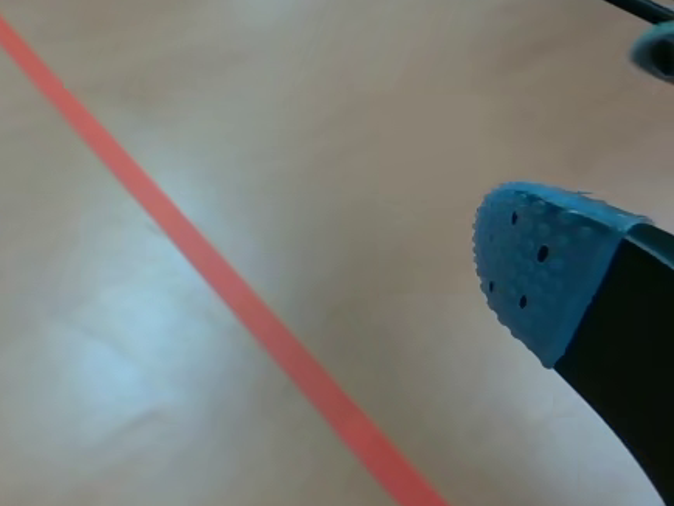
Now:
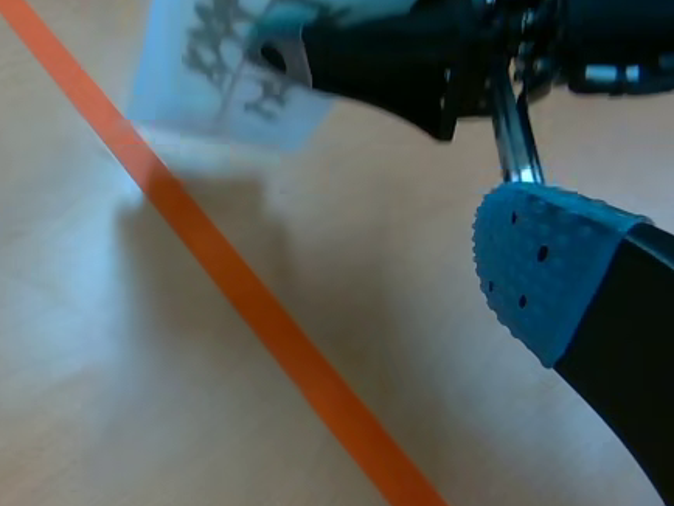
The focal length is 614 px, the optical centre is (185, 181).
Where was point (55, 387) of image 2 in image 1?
[119, 426]
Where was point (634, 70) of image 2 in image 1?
moved
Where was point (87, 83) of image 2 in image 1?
[132, 166]
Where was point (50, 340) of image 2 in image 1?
[113, 386]
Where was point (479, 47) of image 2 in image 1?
moved
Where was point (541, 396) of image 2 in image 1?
[542, 429]
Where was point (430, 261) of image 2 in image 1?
[437, 312]
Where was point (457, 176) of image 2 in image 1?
[456, 237]
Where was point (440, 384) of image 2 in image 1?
[452, 419]
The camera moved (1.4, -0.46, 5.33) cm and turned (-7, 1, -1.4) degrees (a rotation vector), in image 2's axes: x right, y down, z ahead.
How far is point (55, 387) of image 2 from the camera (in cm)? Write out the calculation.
Same point in image 1: (119, 426)
Lens distortion: small
Corrected for the turn = (119, 426) rotated by (7, -1, 1.4) degrees = (106, 341)
Disparity in x = 106 - 55 = 51 px
Pixels from centre = 106 - 185 = -79 px
Depth = (focal length * move right - pixels from centre * move ahead) / disparity = (614 * 1.4 - (-79) * 5.33) / 51 = (859.6 - (-421.07)) / 51 = 1280.67 / 51 = 25.1 cm
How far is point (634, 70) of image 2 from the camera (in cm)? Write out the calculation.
Same point in image 1: it moved, so can't triangulate
Depth: about 18.6 cm
